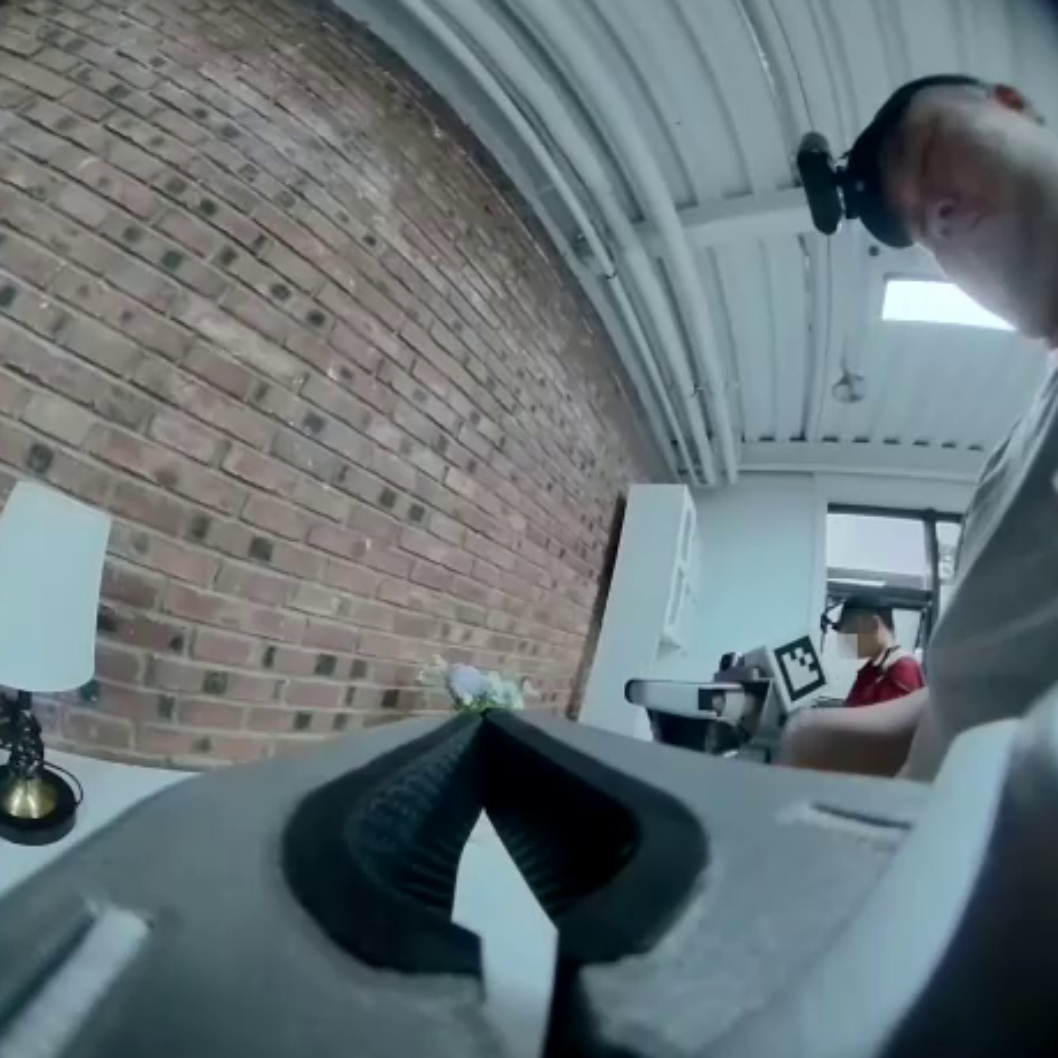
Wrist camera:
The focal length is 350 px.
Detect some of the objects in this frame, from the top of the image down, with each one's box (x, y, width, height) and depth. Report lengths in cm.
- white cabinet: [579, 484, 119, 254]; 135.4 cm
- white flower bouquet: [417, 655, 115, 60]; 64.9 cm

